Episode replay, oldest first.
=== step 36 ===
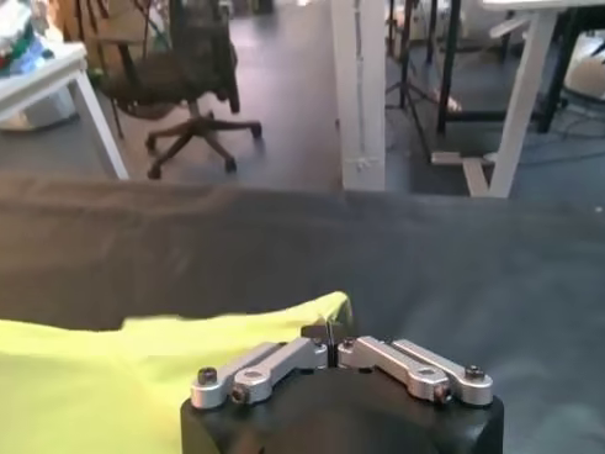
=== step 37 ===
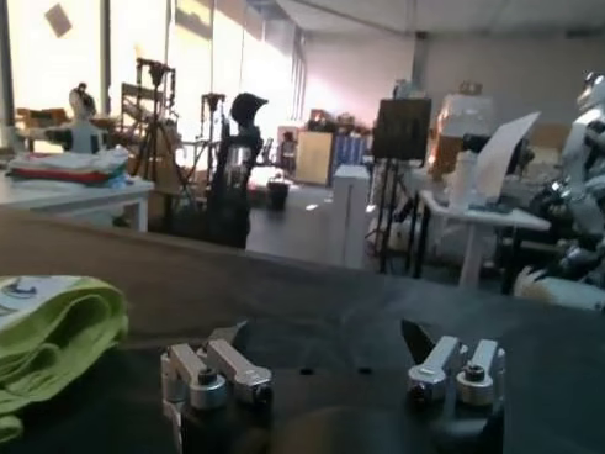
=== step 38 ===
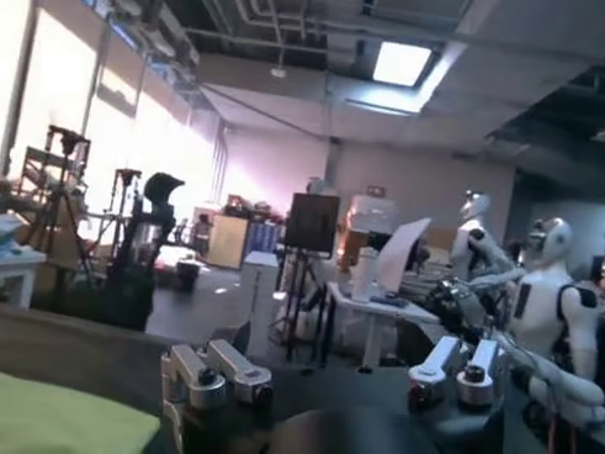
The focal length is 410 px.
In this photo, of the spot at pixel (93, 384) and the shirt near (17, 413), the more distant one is the spot at pixel (93, 384).
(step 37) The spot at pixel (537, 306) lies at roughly 0.575 metres from the camera.
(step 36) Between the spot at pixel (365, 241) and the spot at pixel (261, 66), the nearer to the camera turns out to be the spot at pixel (365, 241).
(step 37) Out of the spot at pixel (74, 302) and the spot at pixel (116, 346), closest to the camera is the spot at pixel (74, 302).
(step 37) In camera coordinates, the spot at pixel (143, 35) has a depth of 5.439 metres.
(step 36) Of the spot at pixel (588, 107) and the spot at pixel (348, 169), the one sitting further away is the spot at pixel (588, 107).
